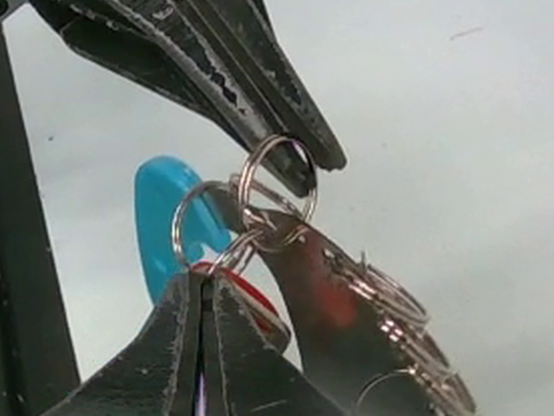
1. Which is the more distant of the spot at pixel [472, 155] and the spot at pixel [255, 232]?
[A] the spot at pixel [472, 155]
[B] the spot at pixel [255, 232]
[A]
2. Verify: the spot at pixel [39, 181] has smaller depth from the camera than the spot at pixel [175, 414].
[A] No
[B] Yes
[A]
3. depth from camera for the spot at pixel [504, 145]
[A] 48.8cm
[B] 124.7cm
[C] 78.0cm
[A]
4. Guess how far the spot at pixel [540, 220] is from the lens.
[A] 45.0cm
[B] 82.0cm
[A]
